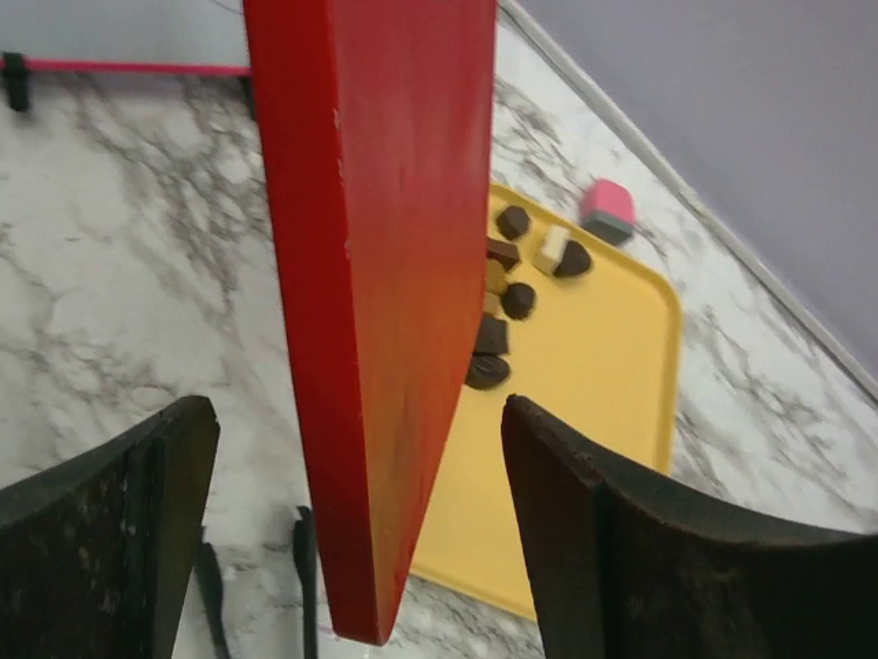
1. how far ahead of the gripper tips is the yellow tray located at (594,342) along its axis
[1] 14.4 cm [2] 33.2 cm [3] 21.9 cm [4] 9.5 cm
[3] 21.9 cm
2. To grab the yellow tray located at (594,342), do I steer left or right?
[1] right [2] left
[1] right
